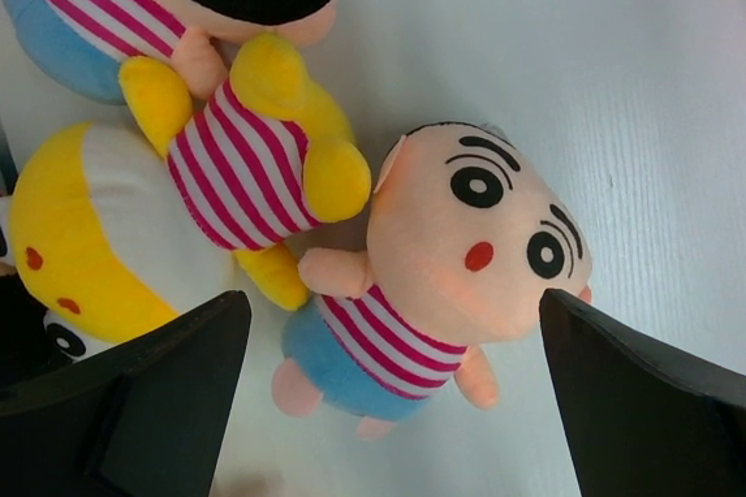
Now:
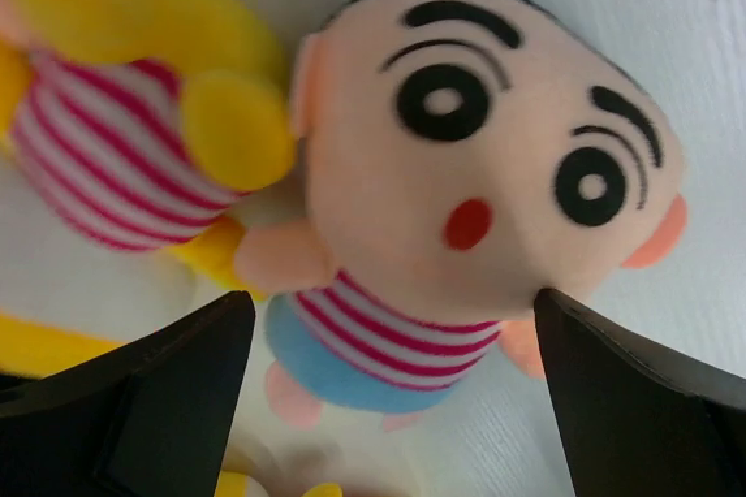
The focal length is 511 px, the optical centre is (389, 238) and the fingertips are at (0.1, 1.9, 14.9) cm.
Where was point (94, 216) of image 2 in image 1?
[209, 210]
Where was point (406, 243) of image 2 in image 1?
[440, 261]
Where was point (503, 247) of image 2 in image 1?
[495, 275]
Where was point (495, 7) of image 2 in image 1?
[507, 149]
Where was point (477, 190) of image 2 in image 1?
[488, 237]
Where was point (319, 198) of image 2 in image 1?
[380, 230]
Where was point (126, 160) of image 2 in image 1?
[254, 178]
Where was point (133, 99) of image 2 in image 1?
[276, 142]
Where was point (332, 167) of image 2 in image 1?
[400, 210]
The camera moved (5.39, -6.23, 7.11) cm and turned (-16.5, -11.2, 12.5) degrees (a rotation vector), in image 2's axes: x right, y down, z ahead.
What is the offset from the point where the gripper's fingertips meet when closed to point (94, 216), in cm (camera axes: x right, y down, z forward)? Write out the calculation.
Same point in image 1: (209, 210)
Lens distortion: small
Corrected for the turn = (209, 210) rotated by (16.5, 11.2, -12.5) degrees = (292, 92)
Disparity in x = 292 − 94 = 198 px
Pixels from centre = 292 − 389 = -97 px
Depth = (focal length × move right − pixels from centre × move ahead) / disparity = (511 × 5.39 − (-97) × 7.11) / 198 = (2754.29 − (-689.67)) / 198 = 3443.96 / 198 = 17.4 cm
Right of the camera ≈ -10.2 cm
Down from the camera ≈ -0.8 cm
From the fingertips = (right, down, depth) − fingertips = (-10.2, -0.8, 17.4) − (0.1, 1.9, 14.9) = (-10.3, -2.7, 2.5) cm
Between the fingers? no
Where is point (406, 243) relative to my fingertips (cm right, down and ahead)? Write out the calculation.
Same point in image 1: (440, 261)
Lens distortion: small
Corrected for the turn = (440, 261) rotated by (16.5, 11.2, -12.5) degrees = (535, 86)
Disparity in y = 86 − 243 = -157 px
Pixels from centre = 86 − 238 = -152 px
Depth = (focal length × move down − pixels from centre × move ahead) / disparity = (511 × (-6.23) − (-152) × 7.11) / (-157) = (-3183.53 − (-1080.72)) / (-157) = -2102.81 / (-157) = 13.4 cm
Right of the camera = (x − centre x) × depth / focal length = (406 − 389) × 13.4 / 511 = 0.4 cm
Down from the camera = (y − centre y) × depth / focal length = (243 − 238) × 13.4 / 511 = 0.1 cm
From the fingertips = (right, down, depth) − fingertips = (0.4, 0.1, 13.4) − (0.1, 1.9, 14.9) = (0.3, -1.8, -1.5) cm
Between the fingers? no
